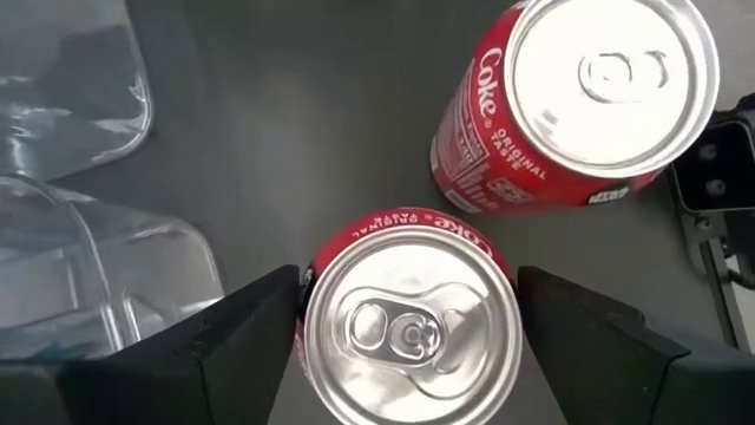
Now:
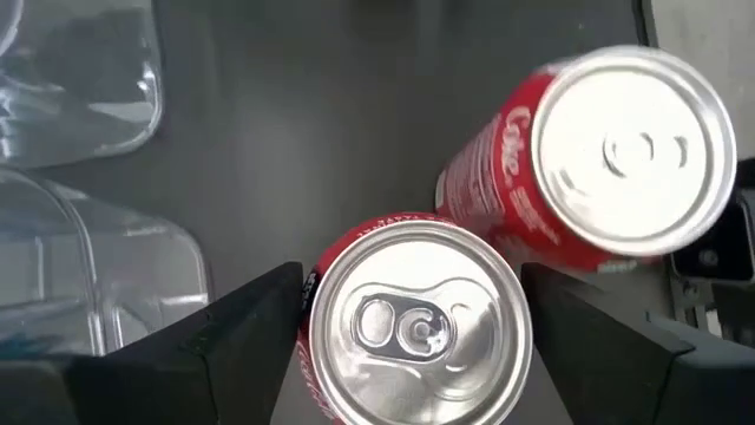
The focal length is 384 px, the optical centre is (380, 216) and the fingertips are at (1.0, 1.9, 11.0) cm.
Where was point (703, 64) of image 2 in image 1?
out of view
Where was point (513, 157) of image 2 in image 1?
[490, 98]
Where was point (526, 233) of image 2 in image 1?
[512, 173]
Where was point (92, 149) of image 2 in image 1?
[91, 158]
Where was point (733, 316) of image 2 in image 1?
[747, 241]
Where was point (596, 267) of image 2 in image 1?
[587, 199]
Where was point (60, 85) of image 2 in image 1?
[62, 107]
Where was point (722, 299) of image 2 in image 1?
[734, 227]
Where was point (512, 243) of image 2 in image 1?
[501, 188]
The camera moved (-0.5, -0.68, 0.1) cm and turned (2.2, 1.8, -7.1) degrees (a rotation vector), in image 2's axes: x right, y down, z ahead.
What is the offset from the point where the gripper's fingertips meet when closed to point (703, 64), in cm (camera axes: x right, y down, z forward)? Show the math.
Match in image 1: out of view, so can't triangulate
Depth ≈ 21.3 cm
Right of the camera ≈ 18.2 cm
Down from the camera ≈ -8.6 cm
Offset = (right, down, depth) - fingertips = (18.2, -8.6, 21.3) - (1.0, 1.9, 11.0) = (17.2, -10.5, 10.3) cm
If I closed now, would that point be between the fingertips? no
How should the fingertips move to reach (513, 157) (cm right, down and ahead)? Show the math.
Match in image 1: (490, 98)
Lens distortion: small
Without the rotation = (490, 98) rotated by (-2.2, -1.8, 7.1) degrees = (489, 128)
Shift in y = 128 - 157 = -29 px
Pixels from centre = 128 - 216 = -88 px
Depth = (focal length · move down - pixels from centre · move ahead) / shift = (384 · (-0.68) - (-88) · 0.1) / (-29) = (-261.12 - (-8.8)) / (-29) = -252.32 / (-29) = 8.7 cm
Right of the camera = (x - centre x) · depth / focal length = (513 - 380) · 8.7 / 384 = 3.0 cm
Down from the camera = (y - centre y) · depth / focal length = (157 - 216) · 8.7 / 384 = -1.3 cm
Offset = (right, down, depth) - fingertips = (3.0, -1.3, 8.7) - (1.0, 1.9, 11.0) = (2.0, -3.2, -2.3) cm
If I closed now, would that point be between the fingertips? no
